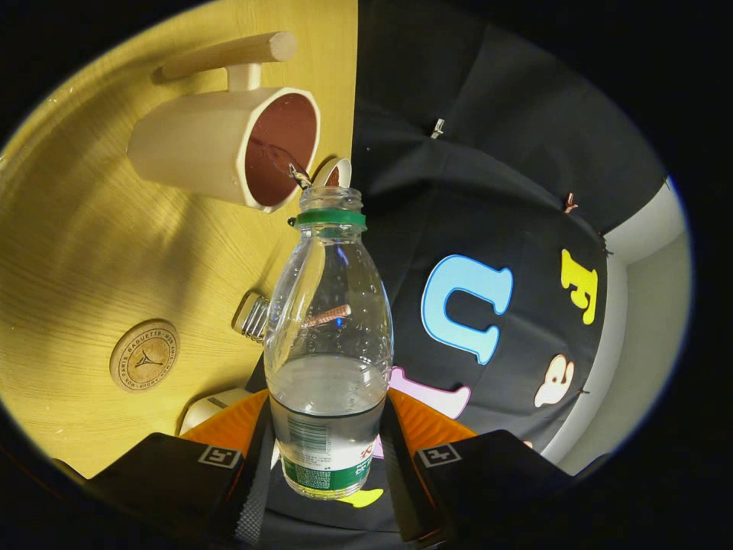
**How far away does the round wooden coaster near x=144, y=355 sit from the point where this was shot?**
Around 18.4 cm.

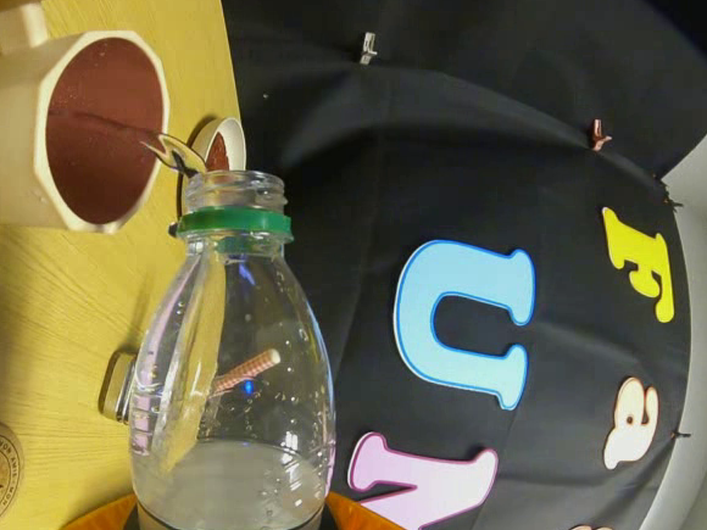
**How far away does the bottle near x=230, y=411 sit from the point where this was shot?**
Around 8.5 cm.

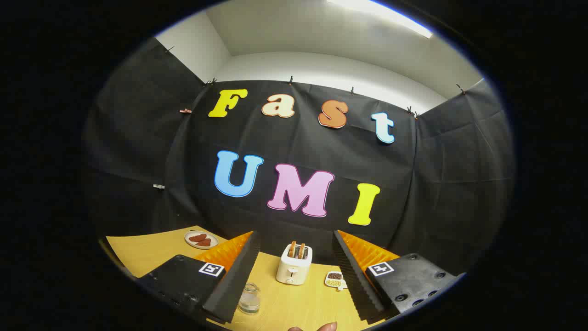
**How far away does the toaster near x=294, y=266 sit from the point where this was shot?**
Around 48.4 cm.

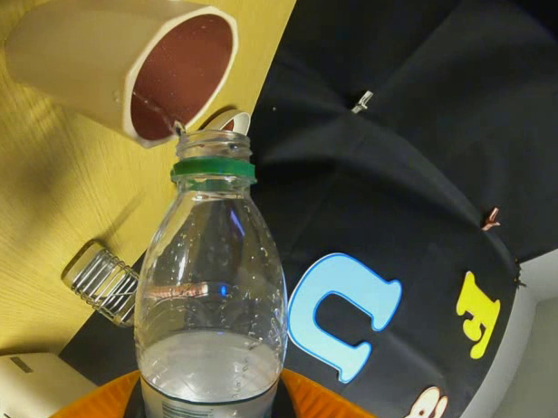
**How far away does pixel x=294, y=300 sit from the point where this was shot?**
Around 70.3 cm.

